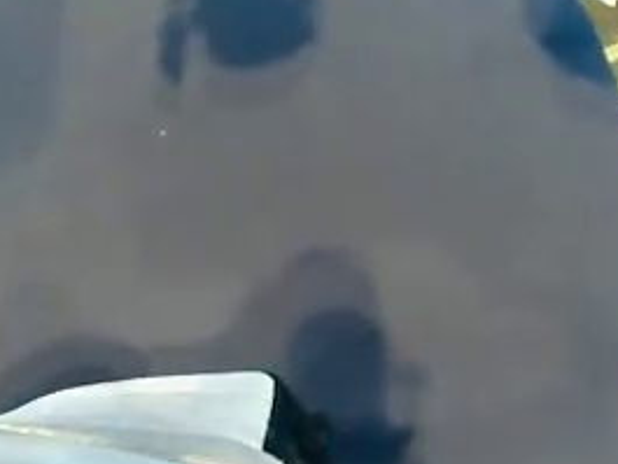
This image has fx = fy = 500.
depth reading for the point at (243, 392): 4in.
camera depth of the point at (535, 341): 13in.
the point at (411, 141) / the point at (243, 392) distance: 12in.
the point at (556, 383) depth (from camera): 13in.
